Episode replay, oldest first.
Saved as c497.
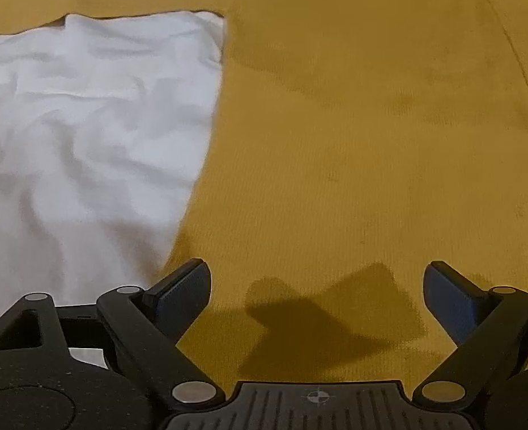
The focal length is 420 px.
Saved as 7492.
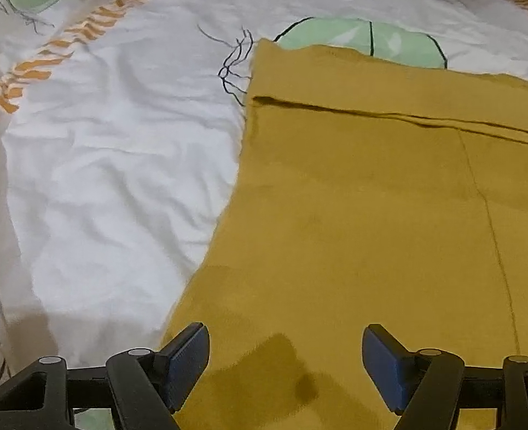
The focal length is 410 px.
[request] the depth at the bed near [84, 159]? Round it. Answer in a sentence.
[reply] The bed near [84, 159] sits 31 cm from the camera.
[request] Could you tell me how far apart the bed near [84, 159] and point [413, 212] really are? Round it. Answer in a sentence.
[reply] The real-world distance between the bed near [84, 159] and point [413, 212] is approximately 26 cm.
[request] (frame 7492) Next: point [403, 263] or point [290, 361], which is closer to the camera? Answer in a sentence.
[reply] Of point [403, 263] and point [290, 361], the shallower in depth is point [290, 361].
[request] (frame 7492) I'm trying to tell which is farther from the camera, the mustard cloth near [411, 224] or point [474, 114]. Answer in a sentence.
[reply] Ranking the mustard cloth near [411, 224] and point [474, 114] by depth, the farther comes out as point [474, 114].
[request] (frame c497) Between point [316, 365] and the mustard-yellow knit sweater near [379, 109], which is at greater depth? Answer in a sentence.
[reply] Between point [316, 365] and the mustard-yellow knit sweater near [379, 109], the greater distance from the camera belongs to the mustard-yellow knit sweater near [379, 109].
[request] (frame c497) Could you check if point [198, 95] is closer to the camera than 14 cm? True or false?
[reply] false
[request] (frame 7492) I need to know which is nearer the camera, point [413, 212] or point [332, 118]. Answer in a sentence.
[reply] From the camera's viewpoint, the closer of point [413, 212] and point [332, 118] is point [413, 212].
